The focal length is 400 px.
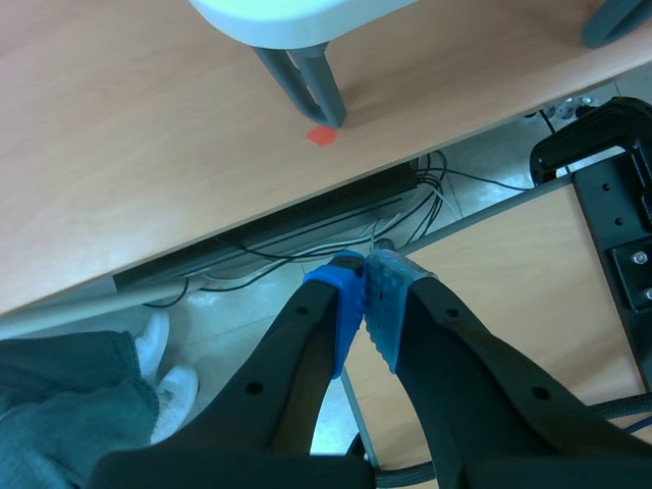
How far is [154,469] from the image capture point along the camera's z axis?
45 mm

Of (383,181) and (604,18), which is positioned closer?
(604,18)

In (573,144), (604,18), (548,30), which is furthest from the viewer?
(573,144)

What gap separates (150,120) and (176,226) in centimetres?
11.3

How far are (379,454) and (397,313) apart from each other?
30.5 centimetres

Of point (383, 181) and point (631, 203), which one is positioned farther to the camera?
point (383, 181)

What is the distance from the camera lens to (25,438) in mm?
653

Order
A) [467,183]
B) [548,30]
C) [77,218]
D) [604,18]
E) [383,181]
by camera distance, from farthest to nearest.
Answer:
[467,183]
[383,181]
[77,218]
[548,30]
[604,18]

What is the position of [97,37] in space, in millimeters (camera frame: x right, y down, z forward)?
(-243, -226, 415)

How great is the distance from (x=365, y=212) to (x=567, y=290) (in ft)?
1.103

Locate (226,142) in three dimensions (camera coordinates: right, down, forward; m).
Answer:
(-0.102, -0.111, 0.400)

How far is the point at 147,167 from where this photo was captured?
414mm

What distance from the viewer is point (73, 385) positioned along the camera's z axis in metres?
0.919

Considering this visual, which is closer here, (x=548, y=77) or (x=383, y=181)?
(x=548, y=77)

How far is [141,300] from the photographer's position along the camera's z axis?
0.875 meters

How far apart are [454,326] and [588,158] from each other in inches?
15.85

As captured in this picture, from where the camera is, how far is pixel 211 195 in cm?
40.5

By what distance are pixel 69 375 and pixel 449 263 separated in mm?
955

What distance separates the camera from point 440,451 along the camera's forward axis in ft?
0.294

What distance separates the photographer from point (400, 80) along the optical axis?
1.206ft

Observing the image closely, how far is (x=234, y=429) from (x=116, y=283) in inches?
24.64

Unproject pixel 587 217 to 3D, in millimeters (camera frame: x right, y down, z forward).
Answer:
(216, -30, 331)

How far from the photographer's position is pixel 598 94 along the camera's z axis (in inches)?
38.01
